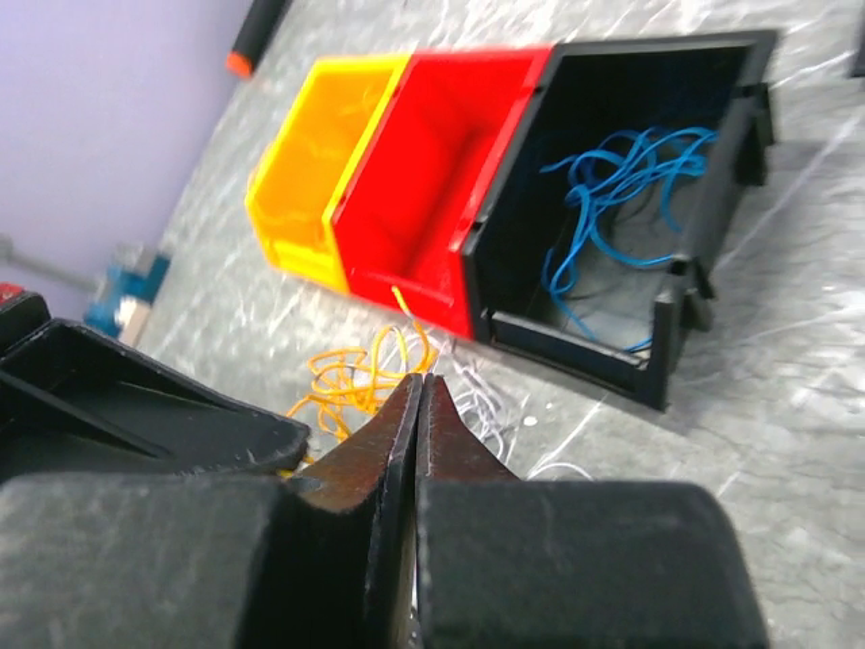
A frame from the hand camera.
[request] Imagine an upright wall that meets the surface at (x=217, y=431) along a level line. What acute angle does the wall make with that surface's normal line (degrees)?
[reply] 52°
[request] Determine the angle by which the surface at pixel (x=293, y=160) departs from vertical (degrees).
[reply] 3°
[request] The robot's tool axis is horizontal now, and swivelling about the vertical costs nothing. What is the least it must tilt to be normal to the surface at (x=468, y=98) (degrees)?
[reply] 5°
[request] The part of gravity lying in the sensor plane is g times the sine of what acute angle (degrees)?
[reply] 40°
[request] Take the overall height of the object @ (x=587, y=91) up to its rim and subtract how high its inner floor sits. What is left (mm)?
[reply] 77 mm
